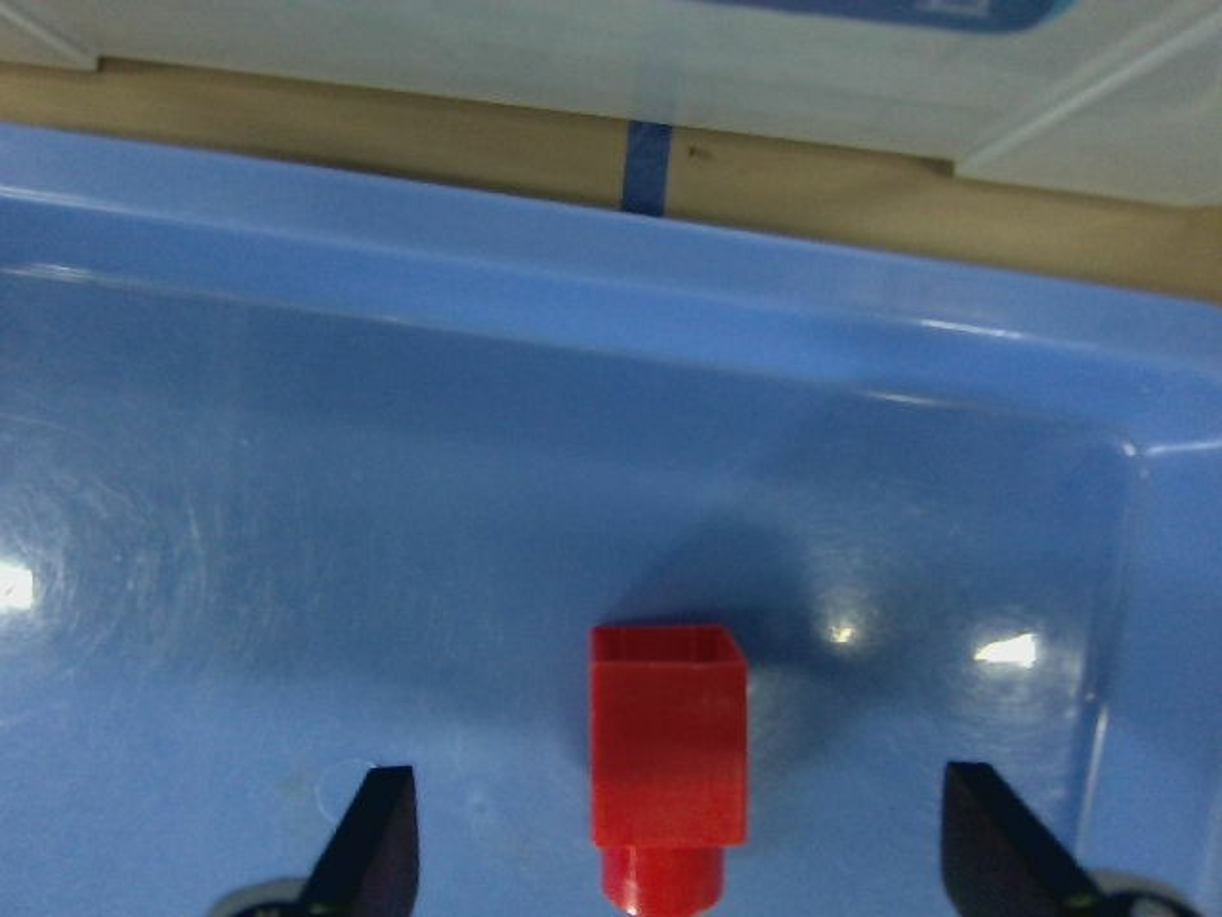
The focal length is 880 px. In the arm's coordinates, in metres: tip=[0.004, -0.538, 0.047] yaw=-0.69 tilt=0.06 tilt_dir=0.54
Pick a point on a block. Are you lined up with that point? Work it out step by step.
Block: at (663, 755)
Where the gripper would land: (678, 755)
Offset right in the image ≈ -0.004 m
Offset up in the image ≈ 0.000 m
Image right, in the arm's axes = (cos(yaw), sin(yaw)) = (cos(-0.69), sin(-0.69)) = (0.771, -0.637)
Image up, in the arm's axes = (-sin(yaw), cos(yaw)) = (0.637, 0.771)
Move = offset right × image right + offset up × image up = -0.004 × (0.771, -0.637) + 0.000 × (0.637, 0.771) = (-0.003, 0.003) m
Target = tip + move = (0.004, -0.538) + (-0.003, 0.003) = (0.001, -0.535) m
Length of the move = √((-0.003)² + 0.003²) = 0.004 m
Lined up (within 0.02 m)? 0.004 < 0.02, so yes
